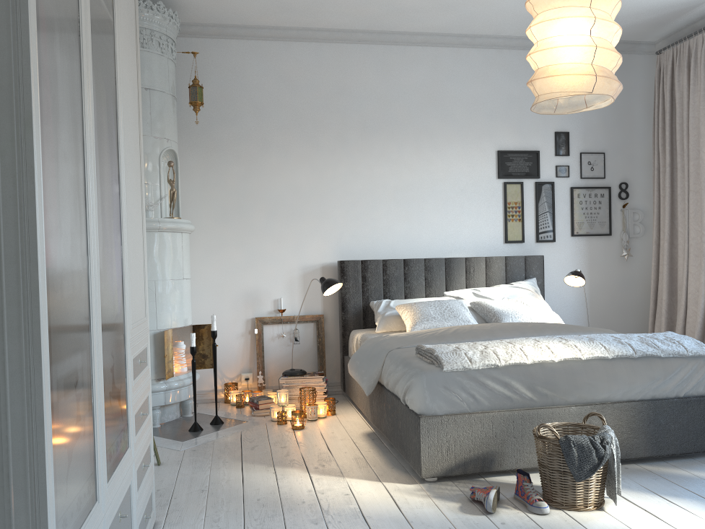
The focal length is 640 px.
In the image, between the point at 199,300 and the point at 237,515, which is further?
the point at 199,300

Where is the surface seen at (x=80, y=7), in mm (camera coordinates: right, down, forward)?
(-660, -623, 1570)

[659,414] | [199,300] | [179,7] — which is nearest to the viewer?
[659,414]

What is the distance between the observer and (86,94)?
1593mm

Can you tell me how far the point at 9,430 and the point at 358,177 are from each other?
4.10 meters

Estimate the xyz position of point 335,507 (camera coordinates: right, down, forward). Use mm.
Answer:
(-73, 1018, 2659)

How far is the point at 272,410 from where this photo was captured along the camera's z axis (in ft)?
13.7

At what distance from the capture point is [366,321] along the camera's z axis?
4.91 m

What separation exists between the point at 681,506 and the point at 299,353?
300cm

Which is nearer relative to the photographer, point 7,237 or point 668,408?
point 7,237

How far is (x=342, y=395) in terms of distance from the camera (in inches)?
194

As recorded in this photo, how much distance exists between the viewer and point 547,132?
5.36 meters

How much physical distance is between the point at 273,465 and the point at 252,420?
3.29 feet

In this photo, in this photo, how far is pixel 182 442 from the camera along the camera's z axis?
3717 mm

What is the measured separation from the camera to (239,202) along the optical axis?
4.90 m

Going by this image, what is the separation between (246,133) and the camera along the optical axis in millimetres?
4916

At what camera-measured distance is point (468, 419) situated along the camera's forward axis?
292 centimetres

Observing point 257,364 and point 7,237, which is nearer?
point 7,237

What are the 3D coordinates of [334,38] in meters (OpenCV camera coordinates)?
(-0.14, -1.75, 4.99)

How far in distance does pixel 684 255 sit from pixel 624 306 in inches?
29.9

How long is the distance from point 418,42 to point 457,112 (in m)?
0.64

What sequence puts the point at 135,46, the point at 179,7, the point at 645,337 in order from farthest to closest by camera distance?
the point at 179,7, the point at 645,337, the point at 135,46

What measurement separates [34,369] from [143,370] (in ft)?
4.15
